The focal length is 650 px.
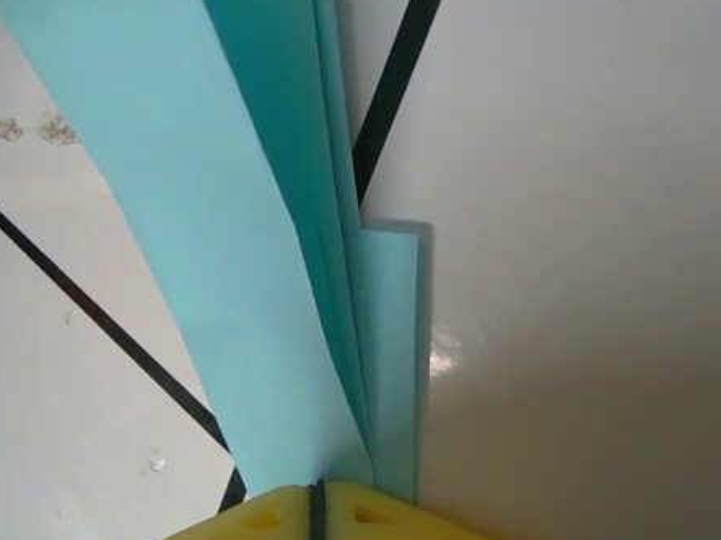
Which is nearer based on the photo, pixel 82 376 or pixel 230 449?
pixel 230 449

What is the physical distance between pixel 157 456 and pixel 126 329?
0.025 metres

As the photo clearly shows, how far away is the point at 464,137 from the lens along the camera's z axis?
2.92 inches

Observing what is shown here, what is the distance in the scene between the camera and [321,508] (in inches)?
3.16

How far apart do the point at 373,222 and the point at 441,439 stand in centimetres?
2.9

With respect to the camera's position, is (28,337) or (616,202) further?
(28,337)

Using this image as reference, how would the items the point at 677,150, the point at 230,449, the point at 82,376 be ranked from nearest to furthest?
the point at 677,150
the point at 230,449
the point at 82,376

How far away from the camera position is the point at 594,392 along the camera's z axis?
0.071 metres

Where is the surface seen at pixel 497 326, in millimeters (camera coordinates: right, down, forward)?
(16, 6, 75)

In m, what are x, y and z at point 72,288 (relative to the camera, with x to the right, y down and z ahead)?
(-0.058, 0.004, 0.125)

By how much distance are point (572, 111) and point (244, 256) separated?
4.2 centimetres

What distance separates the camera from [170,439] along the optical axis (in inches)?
4.51

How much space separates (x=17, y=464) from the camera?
153mm

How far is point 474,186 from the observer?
7.4 centimetres

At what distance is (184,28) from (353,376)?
46 millimetres

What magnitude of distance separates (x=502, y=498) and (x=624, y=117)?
4.5 centimetres

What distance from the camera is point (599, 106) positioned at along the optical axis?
0.066 m

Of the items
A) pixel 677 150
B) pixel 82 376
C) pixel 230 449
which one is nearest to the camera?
pixel 677 150

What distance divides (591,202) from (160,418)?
0.084m

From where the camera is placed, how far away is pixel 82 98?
0.081 meters

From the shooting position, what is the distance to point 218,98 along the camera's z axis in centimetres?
7.1

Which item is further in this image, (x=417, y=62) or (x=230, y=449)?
(x=230, y=449)

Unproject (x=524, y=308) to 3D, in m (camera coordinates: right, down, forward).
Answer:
(0.018, 0.004, 0.073)
